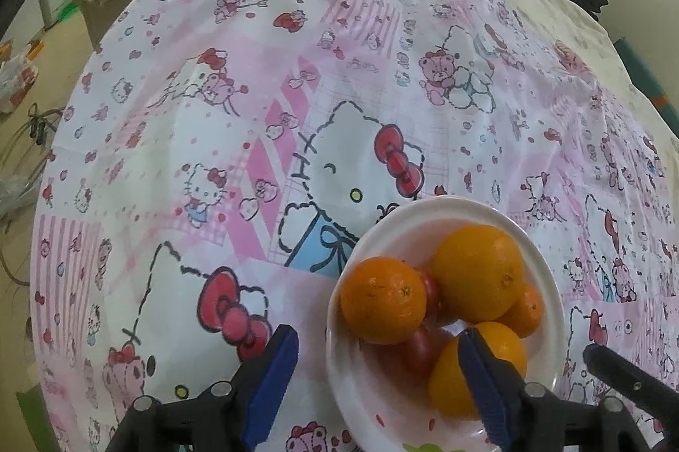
Query: Turning the picture 90 degrees anticlockwise into portrait, which half would hold the white plate at (551, 294), the top or bottom?
Result: top
Query: Would turning the camera left swing it away from or toward the patterned cloth at (233, 143)?
Result: toward
